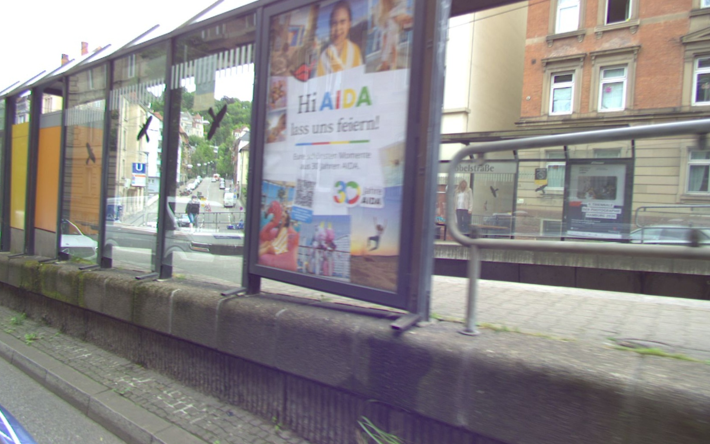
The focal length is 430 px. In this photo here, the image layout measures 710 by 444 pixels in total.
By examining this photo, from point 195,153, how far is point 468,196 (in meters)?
15.0

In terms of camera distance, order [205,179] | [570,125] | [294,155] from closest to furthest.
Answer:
[570,125] < [294,155] < [205,179]

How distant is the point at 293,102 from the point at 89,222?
3536mm

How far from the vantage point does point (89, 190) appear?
552 centimetres

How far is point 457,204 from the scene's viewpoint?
2.09 metres

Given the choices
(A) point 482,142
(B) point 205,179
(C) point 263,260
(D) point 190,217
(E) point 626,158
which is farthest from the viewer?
(B) point 205,179

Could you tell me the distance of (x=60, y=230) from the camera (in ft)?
17.2

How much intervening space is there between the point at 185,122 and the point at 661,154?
15.3 metres

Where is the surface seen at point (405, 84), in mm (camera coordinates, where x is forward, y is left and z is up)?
(2290, -267, 713)

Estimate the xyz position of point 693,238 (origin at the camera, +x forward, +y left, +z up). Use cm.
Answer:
(157, -121, -6)

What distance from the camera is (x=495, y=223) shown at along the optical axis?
6.78ft

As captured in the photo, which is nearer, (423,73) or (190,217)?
(423,73)

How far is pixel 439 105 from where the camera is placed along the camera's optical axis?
211 centimetres

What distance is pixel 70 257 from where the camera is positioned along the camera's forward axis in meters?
5.32

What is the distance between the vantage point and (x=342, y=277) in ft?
44.1

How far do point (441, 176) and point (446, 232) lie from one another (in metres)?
0.28

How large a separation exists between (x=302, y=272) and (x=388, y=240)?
3.44 metres

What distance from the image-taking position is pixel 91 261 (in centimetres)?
531

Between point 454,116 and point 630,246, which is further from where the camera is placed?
point 454,116

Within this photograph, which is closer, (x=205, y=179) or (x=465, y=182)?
(x=465, y=182)

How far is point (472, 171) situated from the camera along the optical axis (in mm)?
2093

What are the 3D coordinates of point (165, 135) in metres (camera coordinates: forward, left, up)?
(3.68, 1.62, 0.72)

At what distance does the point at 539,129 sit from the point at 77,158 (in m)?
5.63
